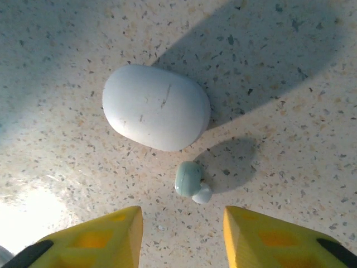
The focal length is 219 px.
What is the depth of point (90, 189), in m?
0.166
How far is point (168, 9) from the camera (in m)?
0.125
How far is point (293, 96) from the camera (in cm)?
11.2
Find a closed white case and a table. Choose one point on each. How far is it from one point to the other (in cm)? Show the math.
Closed white case: pixel (156, 114), depth ≈ 10.9 cm
Table: pixel (290, 111), depth ≈ 11.4 cm
Offset across the image ≈ 7.0 cm
Depth offset = 11.4 − 10.9 = 0.5 cm
Total distance = √(offset across the image² + depth offset²) = √(7.0² + 0.5²) = 7.0 cm
